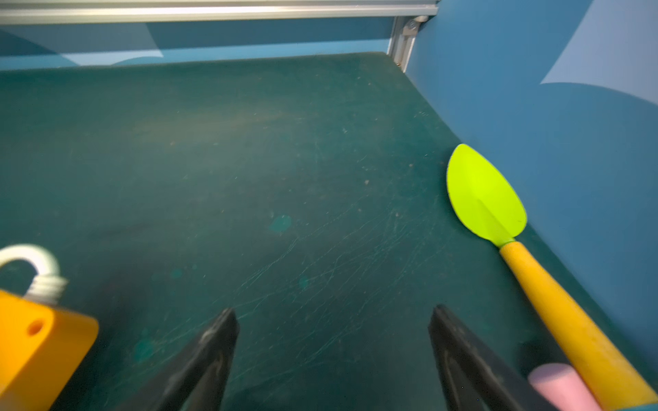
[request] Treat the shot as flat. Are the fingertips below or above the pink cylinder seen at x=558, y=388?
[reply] above
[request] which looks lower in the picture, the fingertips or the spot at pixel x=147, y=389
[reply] the spot at pixel x=147, y=389
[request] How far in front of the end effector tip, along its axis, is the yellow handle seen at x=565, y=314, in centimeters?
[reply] 4.6
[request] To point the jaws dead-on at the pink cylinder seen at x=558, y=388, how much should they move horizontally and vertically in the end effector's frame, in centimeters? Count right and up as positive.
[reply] (+13.6, -7.1)
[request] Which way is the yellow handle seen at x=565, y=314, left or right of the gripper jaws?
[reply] right
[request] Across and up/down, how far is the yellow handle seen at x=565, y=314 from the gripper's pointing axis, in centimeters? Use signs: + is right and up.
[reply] (+16.2, -5.2)
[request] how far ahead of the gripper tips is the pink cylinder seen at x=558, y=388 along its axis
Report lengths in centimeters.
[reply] 1.3
